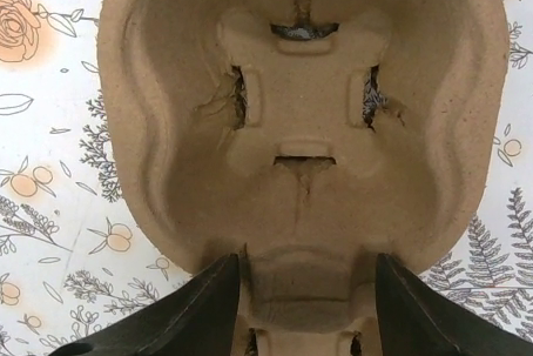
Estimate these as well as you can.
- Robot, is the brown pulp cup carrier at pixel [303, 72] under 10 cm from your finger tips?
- yes
